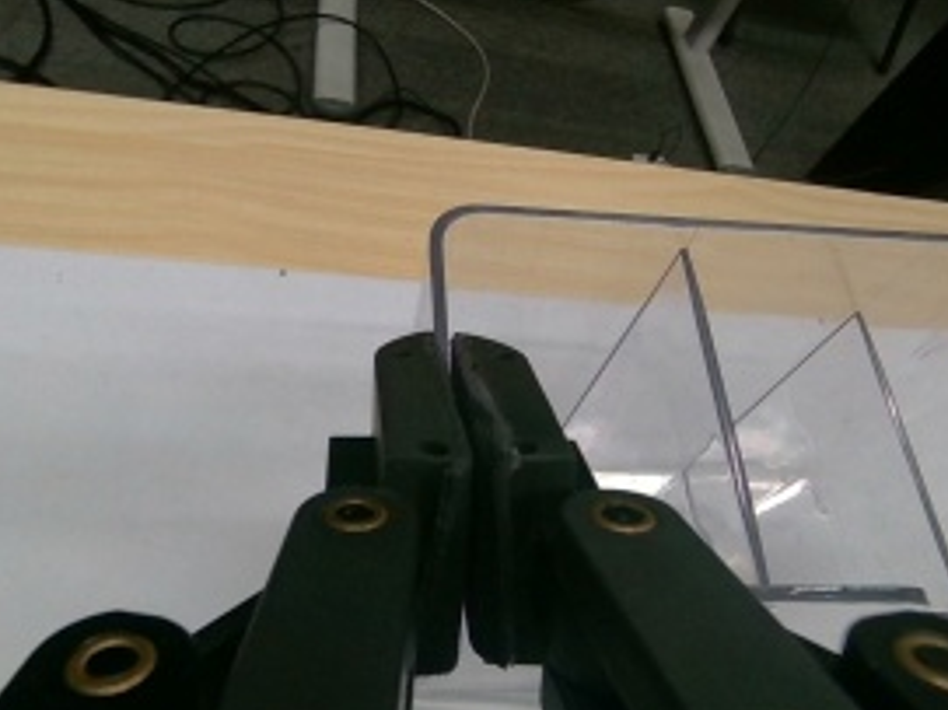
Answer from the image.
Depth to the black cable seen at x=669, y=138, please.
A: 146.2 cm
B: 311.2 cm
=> A
